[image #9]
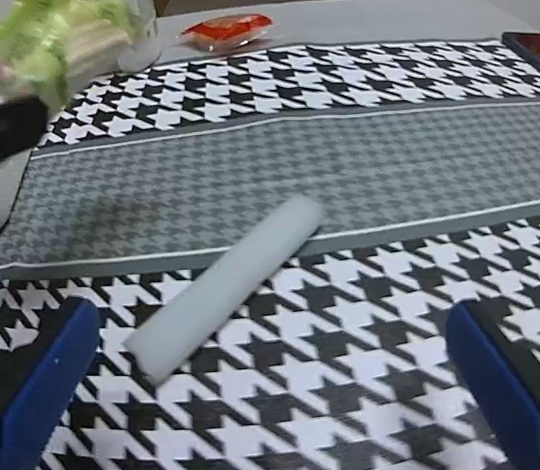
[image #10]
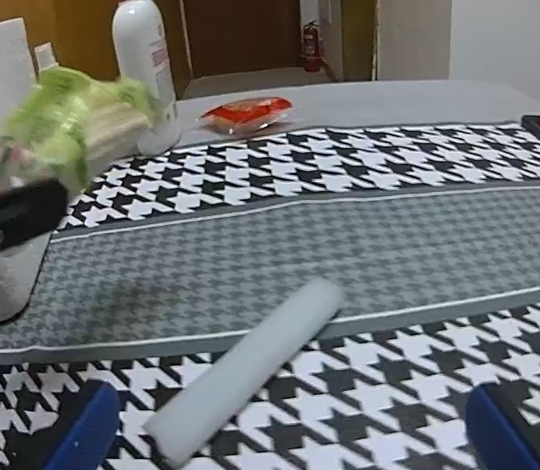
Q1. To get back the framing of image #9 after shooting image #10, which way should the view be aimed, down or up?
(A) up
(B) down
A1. B

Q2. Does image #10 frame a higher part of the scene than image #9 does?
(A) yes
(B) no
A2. A

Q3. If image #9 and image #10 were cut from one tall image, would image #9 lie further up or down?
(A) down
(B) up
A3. A

